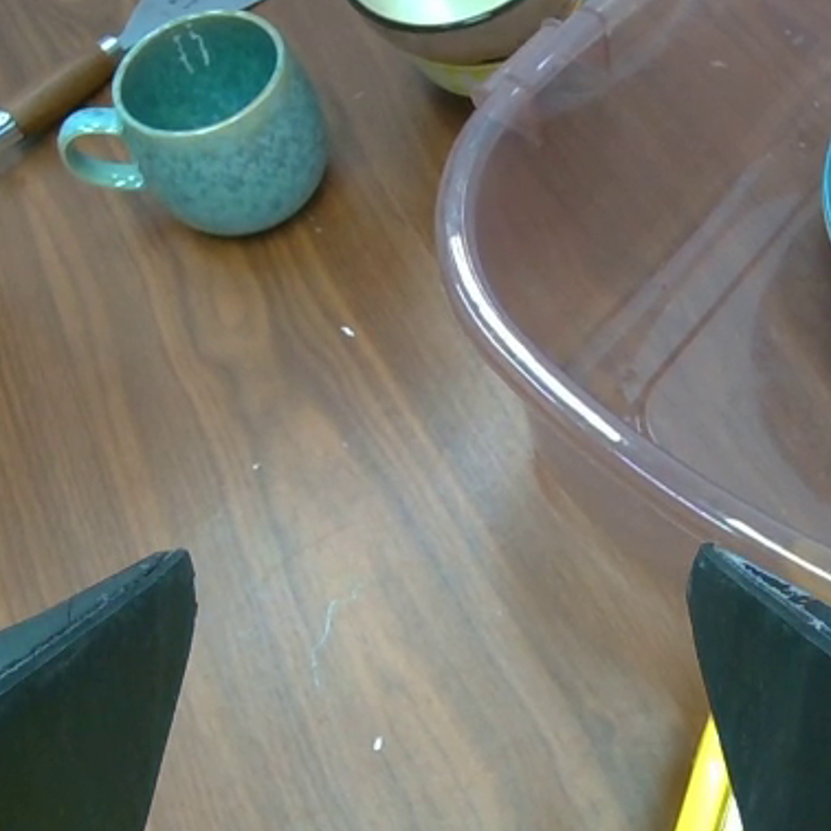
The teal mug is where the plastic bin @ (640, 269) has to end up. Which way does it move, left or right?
left
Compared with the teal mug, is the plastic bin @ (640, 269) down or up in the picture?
down
